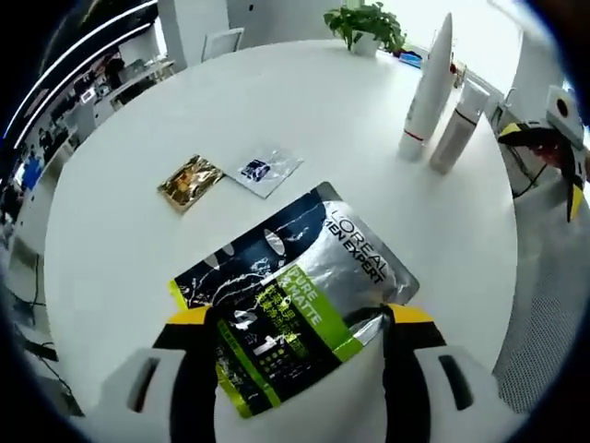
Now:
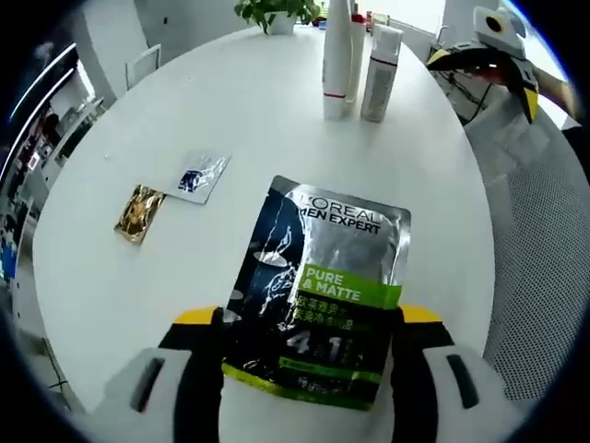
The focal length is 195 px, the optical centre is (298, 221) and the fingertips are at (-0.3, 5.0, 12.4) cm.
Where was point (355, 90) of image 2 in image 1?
[430, 136]
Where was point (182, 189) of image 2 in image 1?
[244, 175]
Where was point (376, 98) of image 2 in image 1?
[449, 150]
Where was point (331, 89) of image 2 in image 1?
[413, 130]
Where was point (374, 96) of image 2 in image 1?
[448, 148]
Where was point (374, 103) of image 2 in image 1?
[446, 155]
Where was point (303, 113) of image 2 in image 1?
[375, 141]
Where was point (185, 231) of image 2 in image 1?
[236, 217]
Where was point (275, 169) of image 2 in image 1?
[331, 178]
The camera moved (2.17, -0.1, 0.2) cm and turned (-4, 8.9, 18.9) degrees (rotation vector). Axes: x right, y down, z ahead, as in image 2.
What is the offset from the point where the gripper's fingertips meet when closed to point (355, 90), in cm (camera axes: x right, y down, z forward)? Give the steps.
Match in image 1: (430, 136)
Lens distortion: too large to triangulate
Estimated depth ~ 21.1 cm
Right of the camera ~ 7.6 cm
Down from the camera ~ -17.4 cm
From the fingertips = (right, down, depth) - fingertips = (7.6, -17.4, 21.1) - (-0.3, 5.0, 12.4) = (7.9, -22.4, 8.7) cm
Between the fingers? no
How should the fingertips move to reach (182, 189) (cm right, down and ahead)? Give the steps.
Match in image 1: (244, 175)
Lens distortion: too large to triangulate
Estimated depth ~ 16.8 cm
Right of the camera ~ -11.7 cm
Down from the camera ~ -3.1 cm
From the fingertips = (right, down, depth) - fingertips = (-11.7, -3.1, 16.8) - (-0.3, 5.0, 12.4) = (-11.4, -8.1, 4.4) cm
Between the fingers? no
